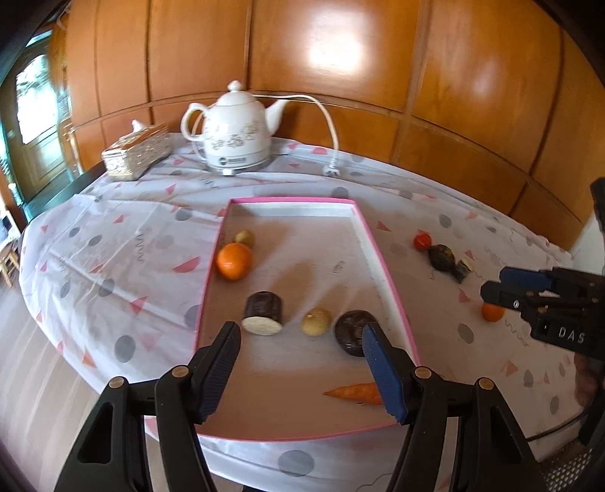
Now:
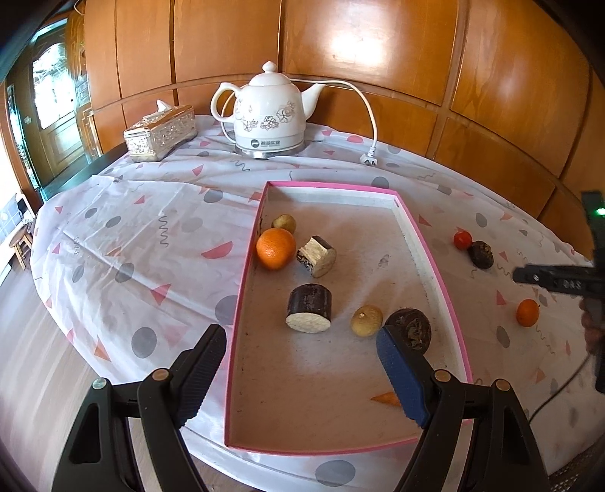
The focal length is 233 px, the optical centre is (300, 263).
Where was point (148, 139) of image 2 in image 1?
[125, 159]
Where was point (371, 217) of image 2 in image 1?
[329, 226]
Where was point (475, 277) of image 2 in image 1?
[435, 277]
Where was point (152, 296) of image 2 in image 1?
[131, 308]
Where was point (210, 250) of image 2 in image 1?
[180, 265]
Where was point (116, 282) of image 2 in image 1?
[99, 296]
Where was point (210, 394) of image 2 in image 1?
hidden
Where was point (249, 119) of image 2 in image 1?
[216, 139]
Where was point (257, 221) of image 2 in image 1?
[219, 237]
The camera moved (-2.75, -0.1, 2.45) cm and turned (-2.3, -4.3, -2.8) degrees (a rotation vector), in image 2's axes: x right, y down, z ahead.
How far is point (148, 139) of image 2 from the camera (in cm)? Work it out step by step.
In image 1: (125, 159)
Lens distortion: too large to triangulate
Estimated depth ≈ 38.4 cm
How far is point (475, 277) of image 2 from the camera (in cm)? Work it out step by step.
In image 1: (435, 277)
Lens distortion: too large to triangulate
Estimated depth ≈ 25.4 cm
